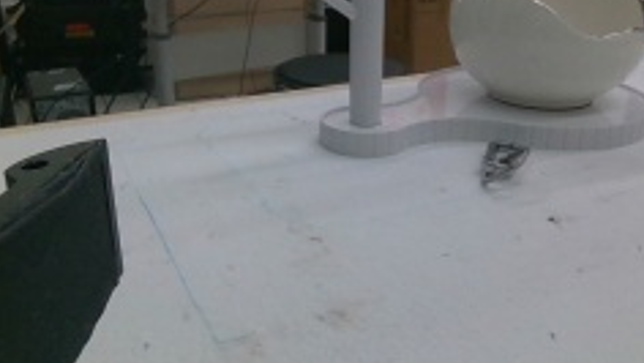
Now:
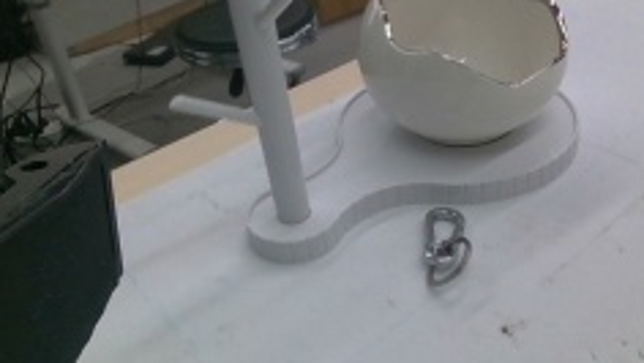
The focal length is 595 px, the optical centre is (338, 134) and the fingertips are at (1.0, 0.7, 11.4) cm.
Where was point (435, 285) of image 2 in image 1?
[489, 186]
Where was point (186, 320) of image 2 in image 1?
[250, 171]
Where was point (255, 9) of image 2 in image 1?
out of view
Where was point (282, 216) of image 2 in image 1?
[354, 118]
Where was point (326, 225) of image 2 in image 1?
[394, 128]
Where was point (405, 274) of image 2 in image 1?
[461, 176]
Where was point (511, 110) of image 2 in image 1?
[587, 71]
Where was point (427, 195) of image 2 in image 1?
[494, 133]
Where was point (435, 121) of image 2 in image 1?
[512, 71]
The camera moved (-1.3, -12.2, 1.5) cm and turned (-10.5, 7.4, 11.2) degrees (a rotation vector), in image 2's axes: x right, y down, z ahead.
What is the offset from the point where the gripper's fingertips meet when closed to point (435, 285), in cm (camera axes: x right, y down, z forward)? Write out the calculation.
Same point in image 1: (489, 186)
Lens distortion: small
Corrected for the turn = (489, 186) rotated by (10.5, -7.4, -11.2) degrees = (407, 55)
Disparity in y = 55 - 285 = -230 px
Pixels from centre = 55 - 134 = -79 px
Depth = (focal length * move down - pixels from centre * move ahead) / disparity = (595 * (-12.2) - (-79) * 1.5) / (-230) = (-7259 - (-118.5)) / (-230) = -7140.5 / (-230) = 31.0 cm
Right of the camera = (x - centre x) * depth / focal length = (435 - 338) * 31.0 / 595 = 5.1 cm
Down from the camera = (y - centre y) * depth / focal length = (285 - 134) * 31.0 / 595 = 7.9 cm
From the fingertips = (right, down, depth) - fingertips = (5.1, 7.9, 31.0) - (1.0, 0.7, 11.4) = (4.1, 7.2, 19.6) cm
Would the fingertips close on that exact spot? no
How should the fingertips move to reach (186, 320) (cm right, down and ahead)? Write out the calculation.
Same point in image 1: (250, 171)
Lens distortion: small
Corrected for the turn = (250, 171) rotated by (10.5, -7.4, -11.2) degrees = (168, 86)
Disparity in y = 86 - 320 = -234 px
Pixels from centre = 86 - 134 = -48 px
Depth = (focal length * move down - pixels from centre * move ahead) / disparity = (595 * (-12.2) - (-48) * 1.5) / (-234) = (-7259 - (-72)) / (-234) = -7187 / (-234) = 30.7 cm
Right of the camera = (x - centre x) * depth / focal length = (186 - 338) * 30.7 / 595 = -7.8 cm
Down from the camera = (y - centre y) * depth / focal length = (320 - 134) * 30.7 / 595 = 9.6 cm
From the fingertips = (right, down, depth) - fingertips = (-7.8, 9.6, 30.7) - (1.0, 0.7, 11.4) = (-8.8, 8.9, 19.3) cm
Would the fingertips close on that exact spot? no
